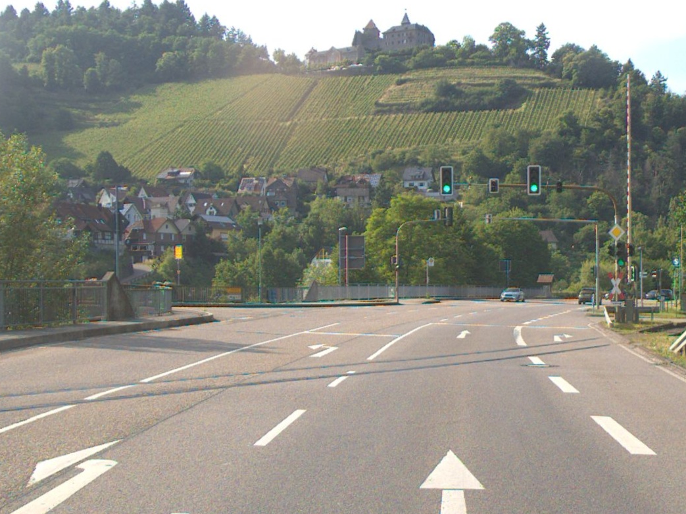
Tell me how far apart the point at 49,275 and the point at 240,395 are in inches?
655

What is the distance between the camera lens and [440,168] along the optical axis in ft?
164

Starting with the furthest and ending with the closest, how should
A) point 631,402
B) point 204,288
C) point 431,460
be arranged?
point 204,288, point 631,402, point 431,460

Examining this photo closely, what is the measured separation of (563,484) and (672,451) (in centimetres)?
244

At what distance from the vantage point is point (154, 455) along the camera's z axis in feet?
32.1

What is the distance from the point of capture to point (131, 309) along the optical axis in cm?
3548

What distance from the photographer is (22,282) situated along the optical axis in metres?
27.7

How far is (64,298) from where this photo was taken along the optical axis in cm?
2983

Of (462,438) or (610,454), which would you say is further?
(462,438)

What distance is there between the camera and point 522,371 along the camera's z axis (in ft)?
66.5

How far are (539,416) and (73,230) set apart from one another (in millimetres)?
20571

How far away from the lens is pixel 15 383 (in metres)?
16.6

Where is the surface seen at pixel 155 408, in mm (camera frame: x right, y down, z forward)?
(-2303, 1796, 13448)

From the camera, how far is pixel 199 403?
45.8 feet

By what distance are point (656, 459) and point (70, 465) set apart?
5260 mm

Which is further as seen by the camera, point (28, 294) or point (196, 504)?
point (28, 294)

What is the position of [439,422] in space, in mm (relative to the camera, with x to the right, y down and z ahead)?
(1102, 1810, 12066)

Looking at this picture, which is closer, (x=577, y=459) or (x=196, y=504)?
(x=196, y=504)

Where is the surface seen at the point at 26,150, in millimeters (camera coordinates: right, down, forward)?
(-8738, -2799, 30778)

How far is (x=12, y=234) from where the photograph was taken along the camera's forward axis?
2719 centimetres

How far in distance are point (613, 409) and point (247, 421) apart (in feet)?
16.1

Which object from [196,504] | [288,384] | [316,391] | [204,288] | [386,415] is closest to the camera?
[196,504]

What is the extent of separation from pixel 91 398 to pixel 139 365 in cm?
600
